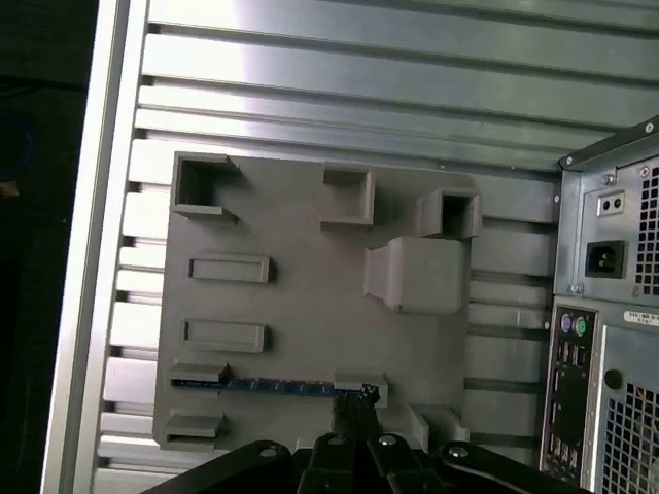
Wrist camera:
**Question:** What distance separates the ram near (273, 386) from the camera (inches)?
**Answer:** 10.5

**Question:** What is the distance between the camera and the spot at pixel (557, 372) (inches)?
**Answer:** 10.9

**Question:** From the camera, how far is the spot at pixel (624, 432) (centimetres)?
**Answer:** 21.4

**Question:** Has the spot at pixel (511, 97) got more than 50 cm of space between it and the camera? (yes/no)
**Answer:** no

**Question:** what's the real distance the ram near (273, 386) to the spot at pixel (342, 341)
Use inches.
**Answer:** 2.2

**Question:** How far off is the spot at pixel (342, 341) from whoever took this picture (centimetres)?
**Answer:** 28.7

